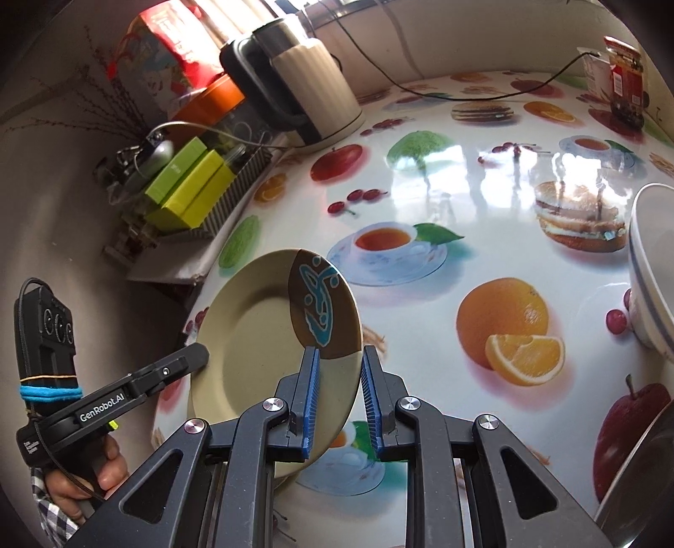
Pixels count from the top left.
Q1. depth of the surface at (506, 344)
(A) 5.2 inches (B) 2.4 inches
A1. A

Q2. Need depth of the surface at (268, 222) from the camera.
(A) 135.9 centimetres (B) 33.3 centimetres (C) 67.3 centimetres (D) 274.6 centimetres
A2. B

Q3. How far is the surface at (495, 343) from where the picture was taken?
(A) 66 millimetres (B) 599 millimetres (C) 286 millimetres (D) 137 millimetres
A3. D

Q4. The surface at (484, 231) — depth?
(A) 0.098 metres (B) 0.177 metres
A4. B

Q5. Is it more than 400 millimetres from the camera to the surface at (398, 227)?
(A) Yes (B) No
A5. B

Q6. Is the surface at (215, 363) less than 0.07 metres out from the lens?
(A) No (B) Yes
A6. A

